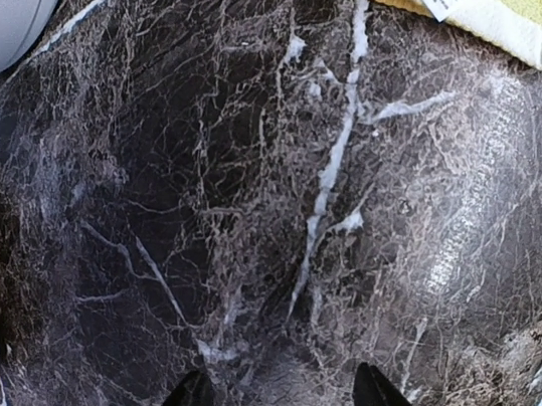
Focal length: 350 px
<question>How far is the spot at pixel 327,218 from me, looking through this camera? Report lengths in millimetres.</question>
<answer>131 millimetres</answer>
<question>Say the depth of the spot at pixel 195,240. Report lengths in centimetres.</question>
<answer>14.3 centimetres</answer>
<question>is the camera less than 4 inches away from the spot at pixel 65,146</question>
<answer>No</answer>
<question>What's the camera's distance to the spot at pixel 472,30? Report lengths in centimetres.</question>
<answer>10.3 centimetres</answer>
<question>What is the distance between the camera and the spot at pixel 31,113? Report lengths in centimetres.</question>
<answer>15.3 centimetres</answer>
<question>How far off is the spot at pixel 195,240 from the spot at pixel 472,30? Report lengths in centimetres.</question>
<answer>13.9 centimetres</answer>
